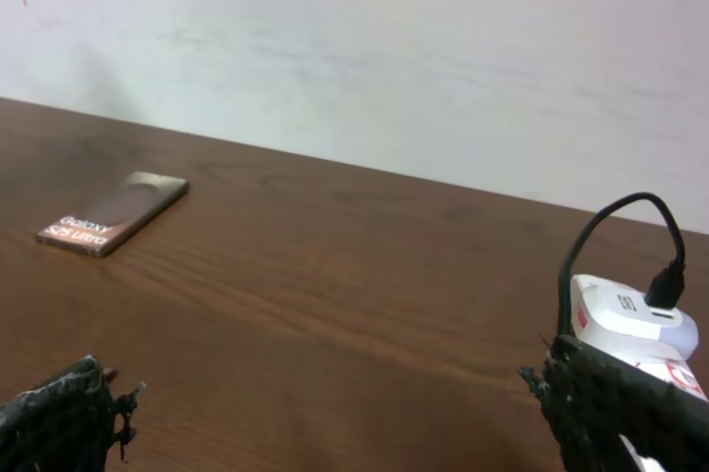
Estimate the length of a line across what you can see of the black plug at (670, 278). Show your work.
Physical span ≈ 3.3 cm
Endpoints: (657, 306), (679, 262)
Apparent span = √((679 − 657)² + (306 − 262)²) = 49 px
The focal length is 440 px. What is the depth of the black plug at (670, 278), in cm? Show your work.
Depth = focal length × physical span ÷ apparent span = 440 × 3.3 ÷ 49 = 29.6 cm
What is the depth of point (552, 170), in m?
0.55
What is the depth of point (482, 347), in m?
0.34
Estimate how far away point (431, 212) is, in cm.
52.4
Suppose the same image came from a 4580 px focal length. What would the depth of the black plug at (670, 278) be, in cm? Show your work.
Depth = focal length × physical span ÷ apparent span = 4580 × 3.3 ÷ 49 = 308.4 cm
